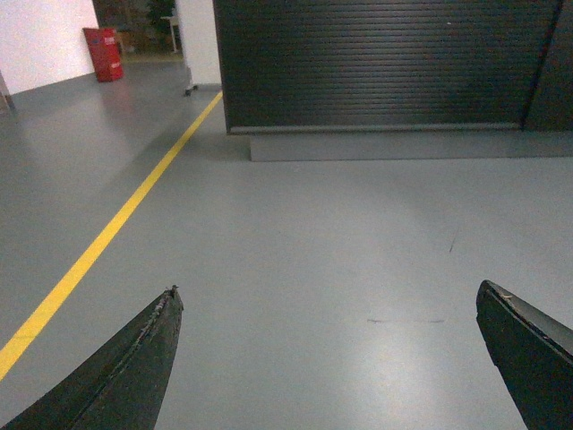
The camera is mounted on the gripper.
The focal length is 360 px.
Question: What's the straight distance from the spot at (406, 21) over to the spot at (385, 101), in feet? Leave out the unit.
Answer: 1.0

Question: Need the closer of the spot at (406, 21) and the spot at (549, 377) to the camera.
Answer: spot at (549, 377)

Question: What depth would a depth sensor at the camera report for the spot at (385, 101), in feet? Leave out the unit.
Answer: 5.2

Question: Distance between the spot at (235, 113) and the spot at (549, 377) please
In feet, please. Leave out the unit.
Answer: 5.7

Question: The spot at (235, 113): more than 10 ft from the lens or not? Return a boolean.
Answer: false

